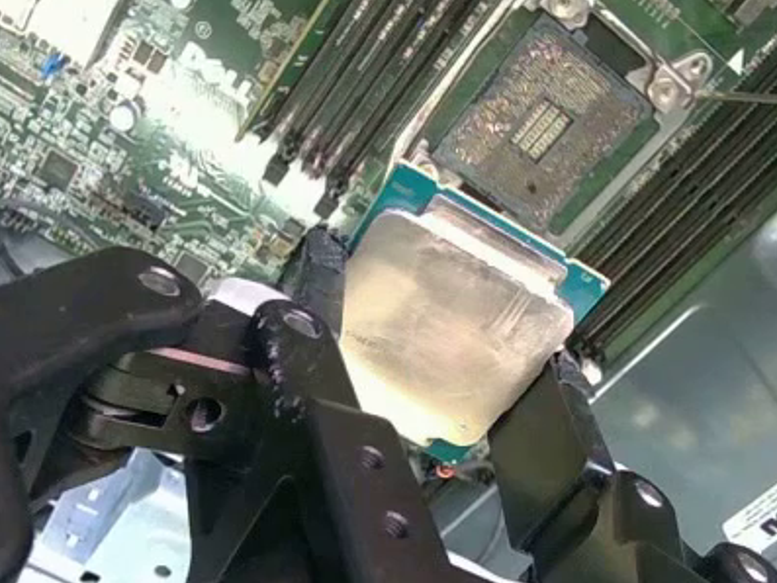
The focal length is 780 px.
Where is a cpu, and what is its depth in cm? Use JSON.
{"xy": [449, 306], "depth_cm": 13.9}
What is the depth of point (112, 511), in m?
0.279
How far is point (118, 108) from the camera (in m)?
0.265
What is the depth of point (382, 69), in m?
0.257
